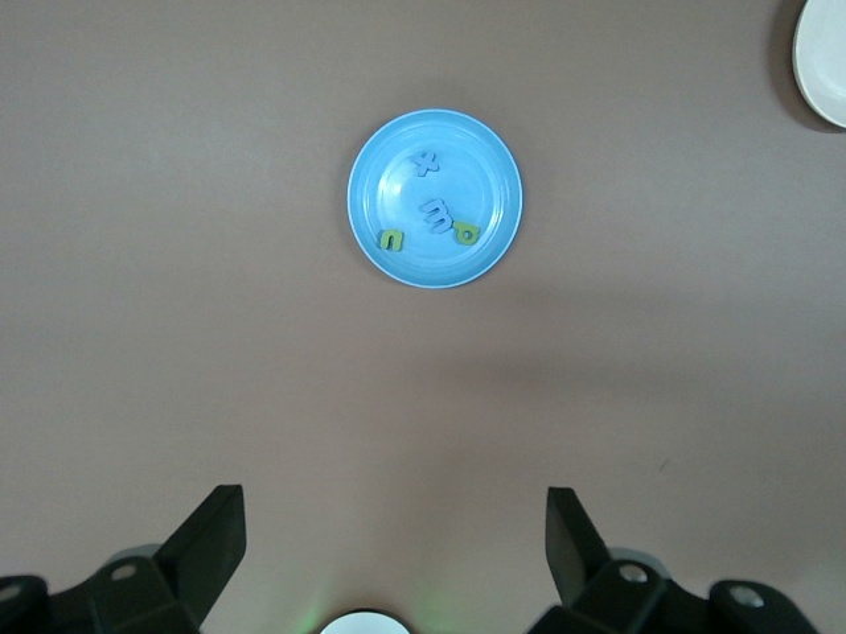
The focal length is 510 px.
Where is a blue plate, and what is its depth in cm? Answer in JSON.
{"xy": [397, 173], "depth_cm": 59.1}
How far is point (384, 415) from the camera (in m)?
0.659
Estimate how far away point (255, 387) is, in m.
0.642
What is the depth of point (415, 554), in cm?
70.4
